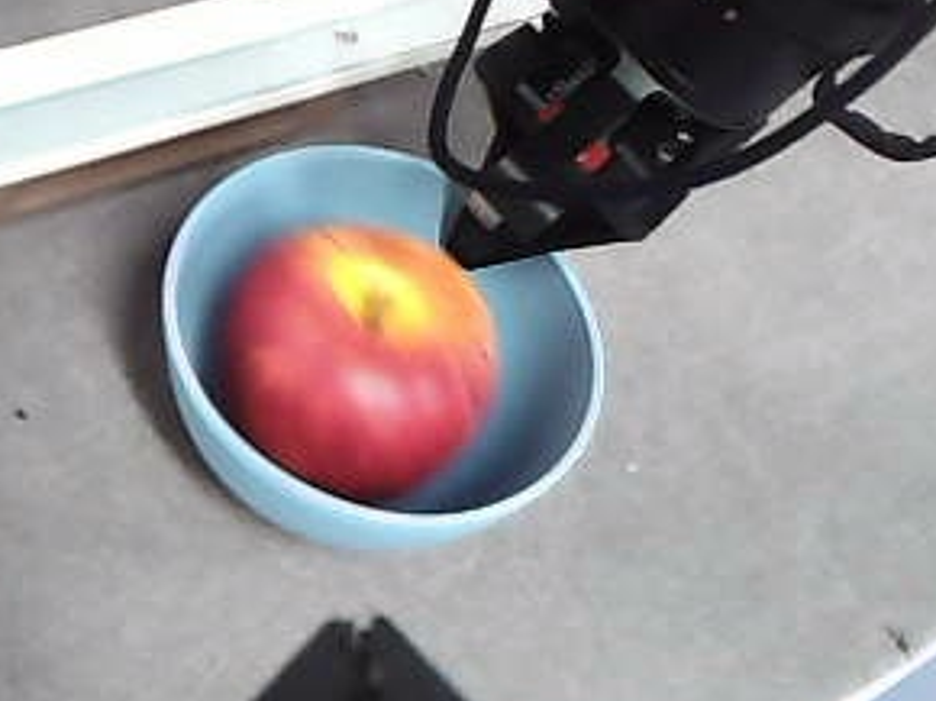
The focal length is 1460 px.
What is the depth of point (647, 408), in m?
0.467
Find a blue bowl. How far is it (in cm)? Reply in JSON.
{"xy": [550, 353], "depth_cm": 40.9}
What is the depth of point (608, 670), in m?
0.420
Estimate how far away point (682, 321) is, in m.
0.487
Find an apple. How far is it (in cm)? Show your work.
Pixel: (356, 327)
Opposite edges: (224, 363), (495, 363)
Apparent size = 495 - 224 = 271 px
Physical size ≈ 7.0 cm
Depth = focal length × physical size / apparent size = 1460 × 7.0 / 271 = 37.7 cm
